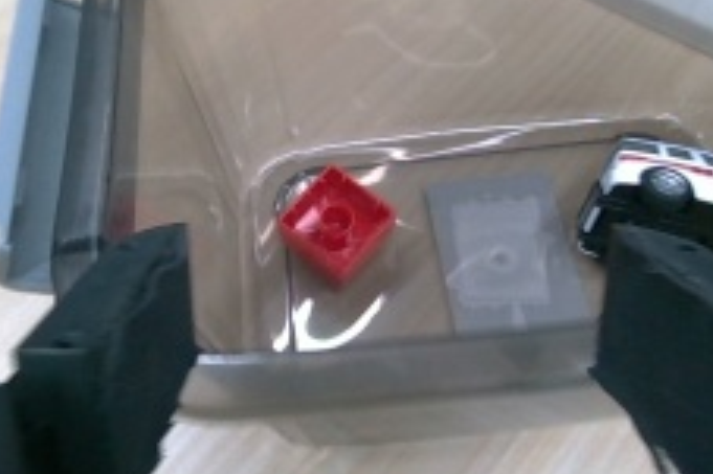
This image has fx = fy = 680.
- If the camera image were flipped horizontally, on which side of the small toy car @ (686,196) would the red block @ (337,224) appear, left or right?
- right
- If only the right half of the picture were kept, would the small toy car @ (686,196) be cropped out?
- no
